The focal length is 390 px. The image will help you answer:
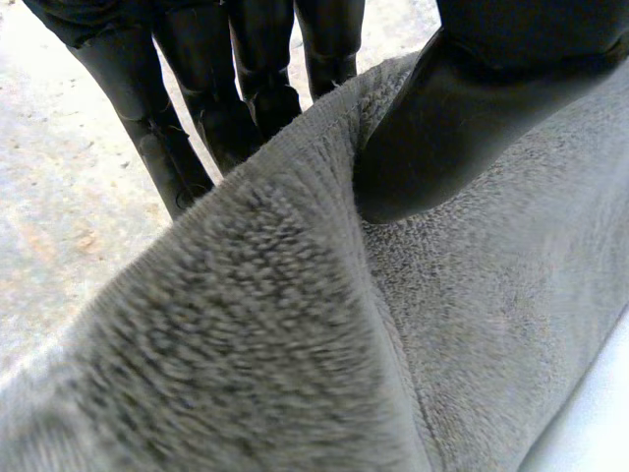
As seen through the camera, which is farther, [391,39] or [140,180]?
[391,39]

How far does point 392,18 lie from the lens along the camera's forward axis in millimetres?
954

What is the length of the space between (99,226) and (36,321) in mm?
162

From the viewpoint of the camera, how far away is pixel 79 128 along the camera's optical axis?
618 millimetres

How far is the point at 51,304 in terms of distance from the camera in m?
0.567

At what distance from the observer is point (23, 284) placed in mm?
557

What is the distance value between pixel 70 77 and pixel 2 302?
36.6cm

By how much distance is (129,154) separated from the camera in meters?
0.644

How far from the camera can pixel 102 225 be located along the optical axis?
0.611 meters

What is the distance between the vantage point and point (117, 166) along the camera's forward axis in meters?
0.633

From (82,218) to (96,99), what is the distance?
0.665 ft

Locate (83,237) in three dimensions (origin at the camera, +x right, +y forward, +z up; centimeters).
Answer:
(-36.2, 59.7, 0.3)

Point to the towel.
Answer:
[294,334]

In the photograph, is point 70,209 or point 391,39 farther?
point 391,39

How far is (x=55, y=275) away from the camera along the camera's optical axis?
57.5cm

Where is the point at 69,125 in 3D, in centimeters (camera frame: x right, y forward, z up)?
(-39.5, 61.3, 18.3)

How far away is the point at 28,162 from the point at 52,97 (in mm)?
113
